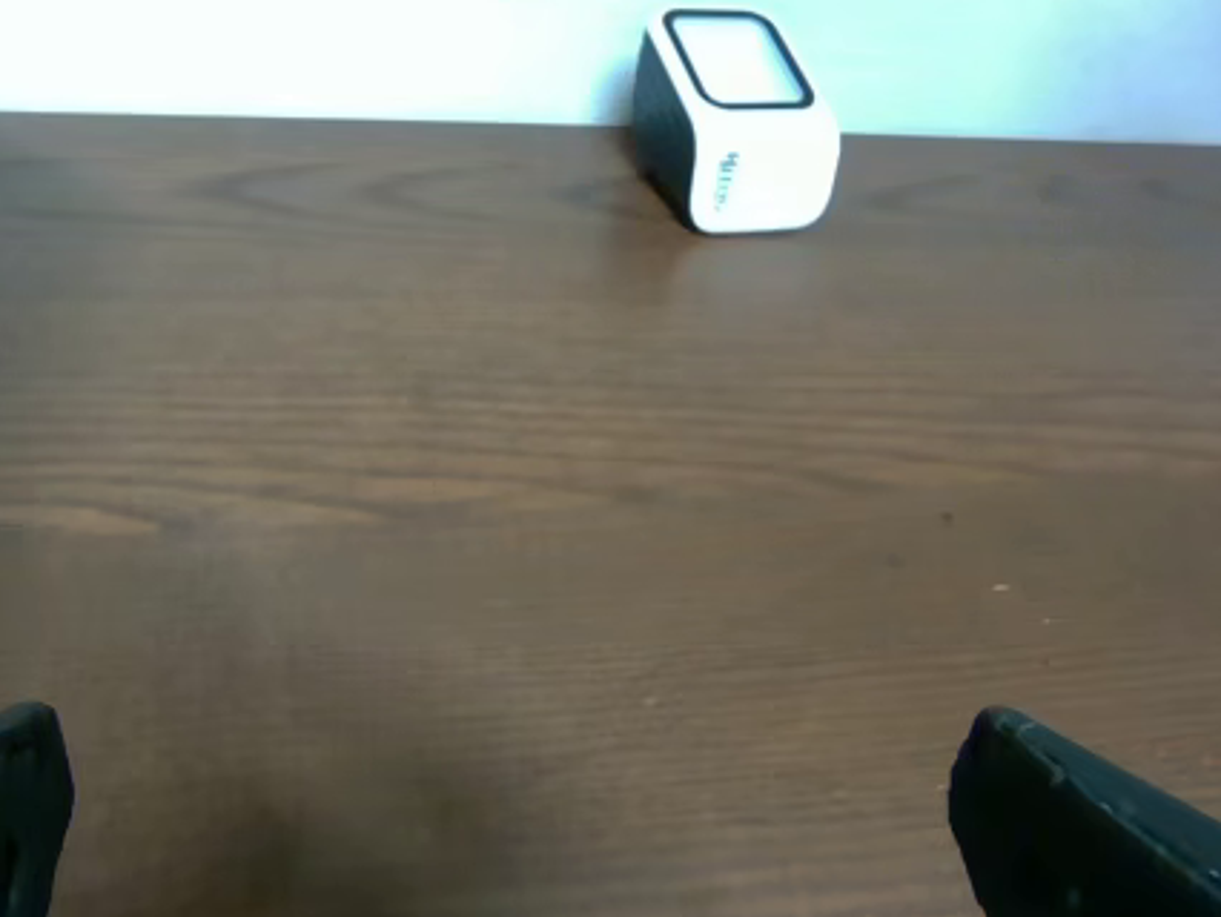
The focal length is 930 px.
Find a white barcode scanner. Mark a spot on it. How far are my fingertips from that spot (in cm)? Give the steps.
Where the fingertips would meet: at (496, 758), depth ≈ 9.5 cm
White barcode scanner: at (738, 138), depth ≈ 48.1 cm
Forward = object depth - fingertip depth = 48.1 - 9.5 = 38.6 cm
Right of the fingertips ≈ 12.1 cm
Down from the fingertips ≈ -18.4 cm
Total distance = √(forward² + right² + down²) = √(38.6² + 12.1² + (-18.4)²) = 44.4 cm
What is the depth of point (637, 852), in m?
0.244
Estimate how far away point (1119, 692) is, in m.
0.301
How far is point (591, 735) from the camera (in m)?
0.269
